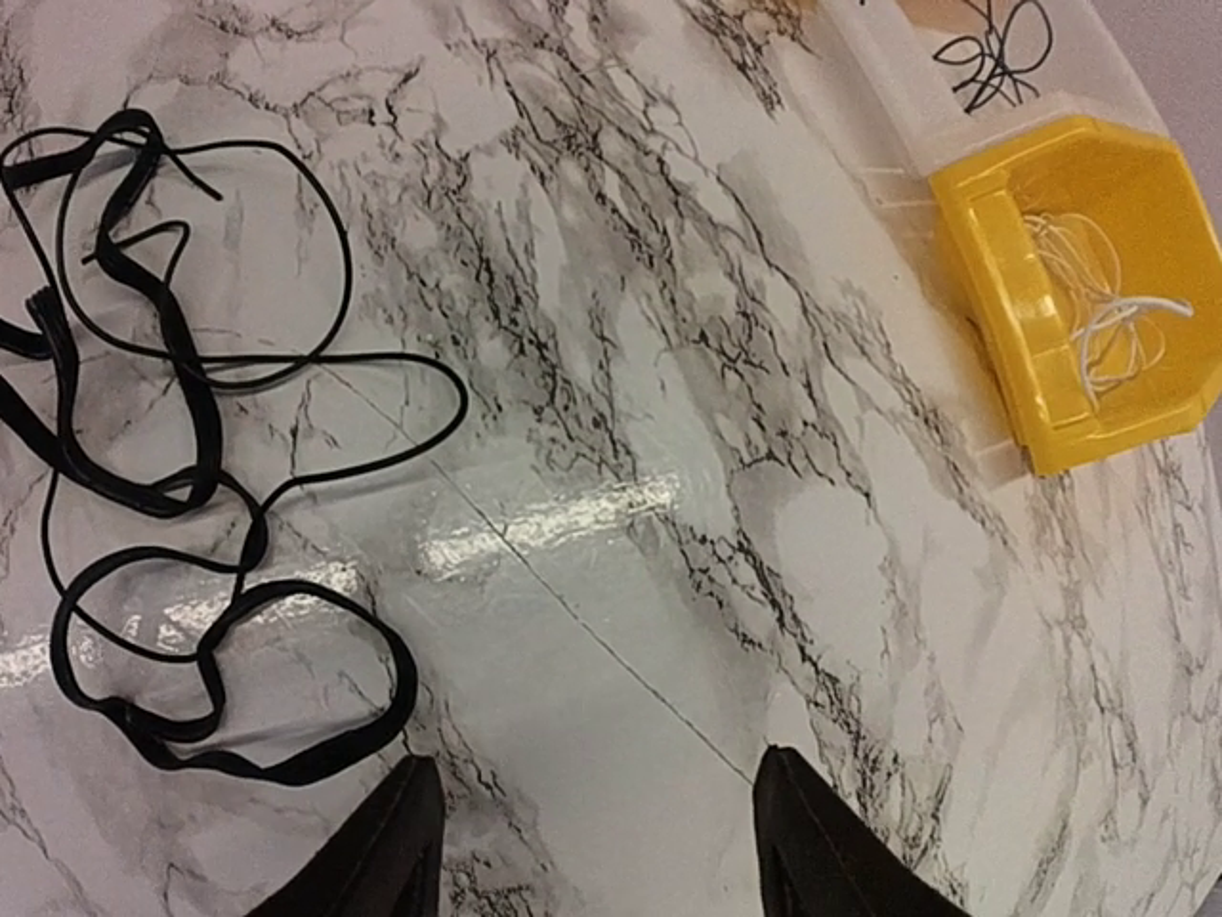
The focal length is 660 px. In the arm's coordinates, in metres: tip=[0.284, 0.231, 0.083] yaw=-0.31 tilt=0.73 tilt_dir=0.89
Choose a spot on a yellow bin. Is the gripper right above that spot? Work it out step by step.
Yellow bin: at (1117, 176)
Where the gripper would land: (515, 712)
Error right in the image ≈ 0.265 m
Error up in the image ≈ 0.206 m
Image right, in the arm's axes = (cos(yaw), sin(yaw)) = (cos(-0.31), sin(-0.31)) = (0.952, -0.305)
Image up, in the arm's axes = (-sin(yaw), cos(yaw)) = (0.305, 0.952)
Move = error right * image right + error up * image up = 0.265 * (0.952, -0.305) + 0.206 * (0.305, 0.952) = (0.315, 0.115) m
Target = tip + move = (0.284, 0.231) + (0.315, 0.115) = (0.599, 0.346) m
Length of the move = sqrt(0.315^2 + 0.115^2) = 0.335 m
Lined up (within 0.02 m)? 0.335 >= 0.02, so no
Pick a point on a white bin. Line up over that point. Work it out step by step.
White bin: at (892, 37)
Where the gripper would land: (515, 712)
Error right in the image ≈ 0.131 m
Error up in the image ≈ 0.233 m
Image right, in the arm's axes = (cos(yaw), sin(yaw)) = (cos(-0.31), sin(-0.31)) = (0.952, -0.305)
Image up, in the arm's axes = (-sin(yaw), cos(yaw)) = (0.305, 0.952)
Move = error right * image right + error up * image up = 0.131 * (0.952, -0.305) + 0.233 * (0.305, 0.952) = (0.196, 0.182) m
Target = tip + move = (0.284, 0.231) + (0.196, 0.182) = (0.480, 0.413) m
Length of the move = sqrt(0.196^2 + 0.182^2) = 0.267 m
Lined up already (within 0.02 m)? 0.267 >= 0.02, so no
